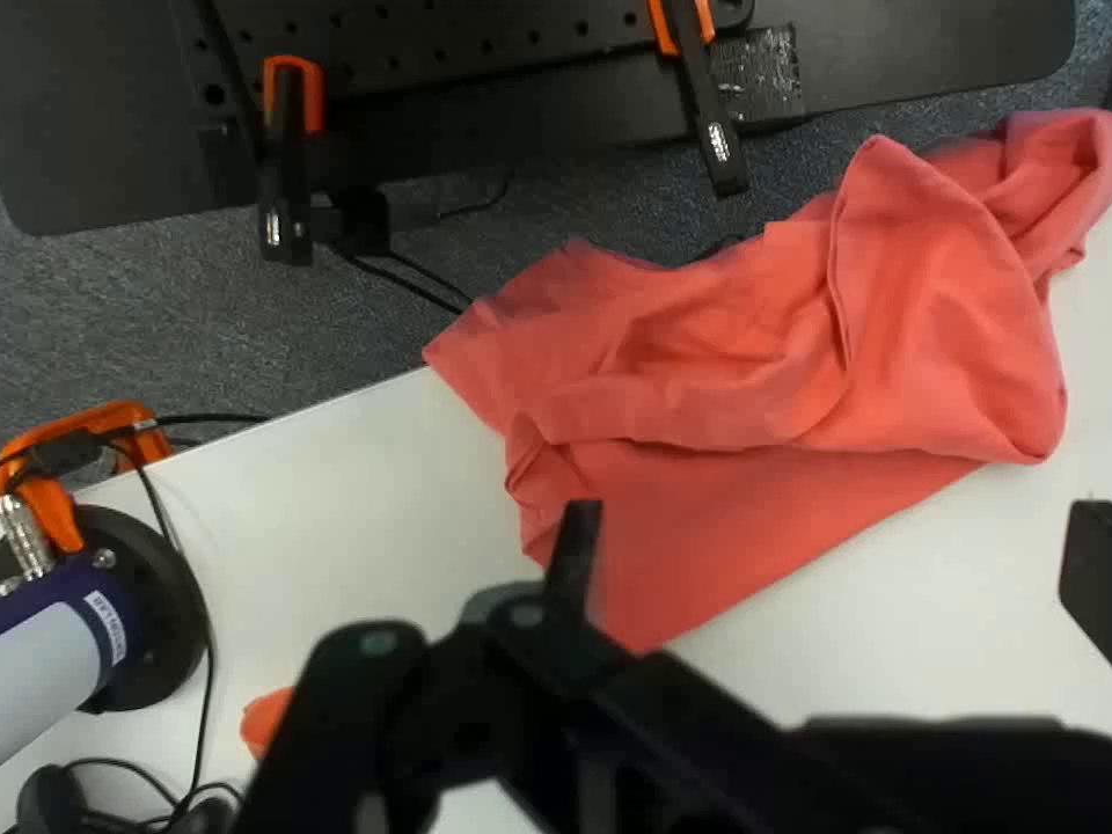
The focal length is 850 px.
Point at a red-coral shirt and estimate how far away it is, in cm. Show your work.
Location: (756, 393)
Edge pixels: (511, 495), (1111, 203)
Apparent size = √((1111 - 511)² + (495 - 203)²) = 667 px
Physical size ≈ 38.7 cm
Depth = focal length × physical size / apparent size = 850 × 38.7 / 667 = 49.3 cm
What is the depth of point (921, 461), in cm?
53.3
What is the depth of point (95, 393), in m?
1.487
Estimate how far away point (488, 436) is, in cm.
56.7
